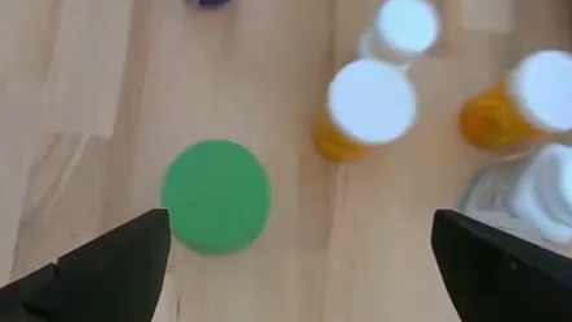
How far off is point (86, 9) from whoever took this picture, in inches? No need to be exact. Roughly 11 in from the viewpoint.
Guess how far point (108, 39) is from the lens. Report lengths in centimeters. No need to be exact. It's 27 cm away.
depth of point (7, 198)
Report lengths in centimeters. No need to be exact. Roughly 24 cm.
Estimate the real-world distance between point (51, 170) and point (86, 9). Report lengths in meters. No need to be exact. Best guess: 0.11 m.
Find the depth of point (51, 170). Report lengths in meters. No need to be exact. 0.25 m or so.
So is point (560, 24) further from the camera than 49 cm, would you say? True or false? false
